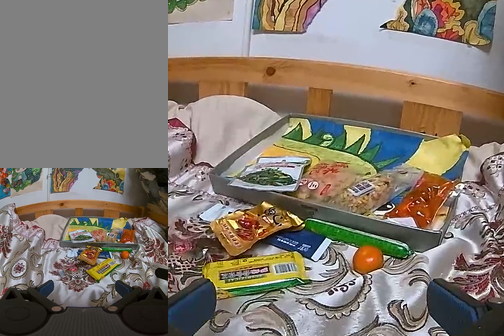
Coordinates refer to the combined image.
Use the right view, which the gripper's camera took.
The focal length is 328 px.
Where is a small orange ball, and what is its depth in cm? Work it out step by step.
Pixel: (368, 259)
Opposite edges: (352, 260), (383, 260)
Apparent size = 383 - 352 = 31 px
Physical size ≈ 3.3 cm
Distance from the camera = focal length · physical size / apparent size = 328 · 3.3 / 31 = 34.9 cm
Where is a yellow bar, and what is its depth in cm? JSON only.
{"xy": [256, 273], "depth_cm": 31.2}
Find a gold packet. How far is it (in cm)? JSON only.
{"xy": [252, 229], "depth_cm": 37.6}
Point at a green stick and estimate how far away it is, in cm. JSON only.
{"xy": [356, 238], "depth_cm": 37.2}
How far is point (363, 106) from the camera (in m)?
0.609
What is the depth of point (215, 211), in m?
0.425
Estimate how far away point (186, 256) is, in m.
0.342
